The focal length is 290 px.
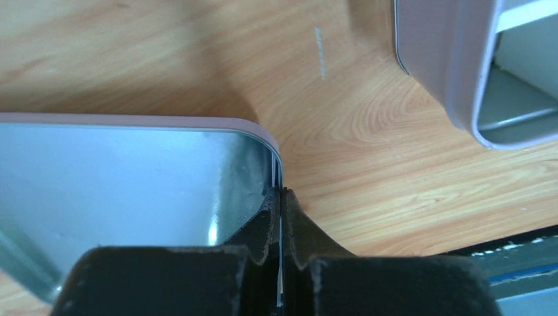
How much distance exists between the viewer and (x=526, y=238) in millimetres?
253

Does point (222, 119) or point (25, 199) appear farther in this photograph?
point (25, 199)

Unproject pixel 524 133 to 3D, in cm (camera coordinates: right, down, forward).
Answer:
(8.0, -0.9, 9.4)

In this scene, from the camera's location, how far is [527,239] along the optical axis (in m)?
0.255

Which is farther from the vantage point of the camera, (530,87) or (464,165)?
(464,165)

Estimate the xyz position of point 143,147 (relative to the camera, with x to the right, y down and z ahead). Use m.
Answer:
(-0.071, -0.007, 0.144)

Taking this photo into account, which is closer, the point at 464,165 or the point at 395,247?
the point at 464,165

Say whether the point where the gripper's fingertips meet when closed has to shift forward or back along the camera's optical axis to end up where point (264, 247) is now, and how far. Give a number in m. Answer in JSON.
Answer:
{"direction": "back", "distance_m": 0.074}

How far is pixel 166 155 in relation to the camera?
14.7cm

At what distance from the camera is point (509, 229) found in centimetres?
23.5

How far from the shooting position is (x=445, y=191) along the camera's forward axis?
19.5 centimetres

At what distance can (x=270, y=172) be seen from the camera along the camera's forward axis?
0.498 ft

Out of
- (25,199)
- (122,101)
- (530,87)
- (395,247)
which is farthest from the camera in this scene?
(395,247)

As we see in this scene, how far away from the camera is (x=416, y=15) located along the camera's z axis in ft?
0.322

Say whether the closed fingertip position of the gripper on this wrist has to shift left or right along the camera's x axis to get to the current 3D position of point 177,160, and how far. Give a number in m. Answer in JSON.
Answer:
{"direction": "left", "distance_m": 0.055}

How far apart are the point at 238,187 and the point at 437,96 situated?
0.108 meters

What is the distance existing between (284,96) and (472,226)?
0.196 m

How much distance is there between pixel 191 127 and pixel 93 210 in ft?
0.331

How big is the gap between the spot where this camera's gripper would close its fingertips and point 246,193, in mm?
26

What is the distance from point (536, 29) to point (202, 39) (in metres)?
0.127

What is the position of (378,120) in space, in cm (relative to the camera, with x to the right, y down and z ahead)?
(5.0, -2.2, 15.1)

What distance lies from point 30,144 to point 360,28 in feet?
0.542

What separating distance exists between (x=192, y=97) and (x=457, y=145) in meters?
0.152

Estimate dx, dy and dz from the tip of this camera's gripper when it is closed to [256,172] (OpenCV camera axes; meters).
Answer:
(-0.013, -0.011, 0.005)

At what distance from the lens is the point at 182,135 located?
140 millimetres

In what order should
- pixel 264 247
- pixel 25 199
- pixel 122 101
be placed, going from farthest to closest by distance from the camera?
pixel 25 199 → pixel 122 101 → pixel 264 247

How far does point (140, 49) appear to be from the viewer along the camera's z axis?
4.60 inches
